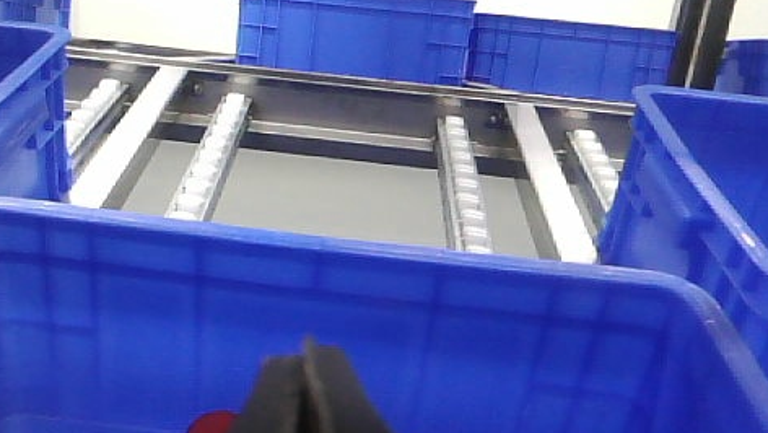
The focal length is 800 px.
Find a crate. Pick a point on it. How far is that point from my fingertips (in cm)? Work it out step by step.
Where the fingertips would meet: at (303, 411), depth ≈ 11.7 cm
Crate: at (295, 25), depth ≈ 137.0 cm
Ahead = object depth − fingertip depth = 137.0 − 11.7 = 125.3 cm
Right of the fingertips ≈ -0.7 cm
Down from the fingertips ≈ -32.3 cm
Total distance = √(ahead² + right² + down²) = √(125.3² + (-0.7)² + (-32.3)²) = 129.4 cm
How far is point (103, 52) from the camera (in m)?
1.102
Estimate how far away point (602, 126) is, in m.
1.033
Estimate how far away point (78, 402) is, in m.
0.517
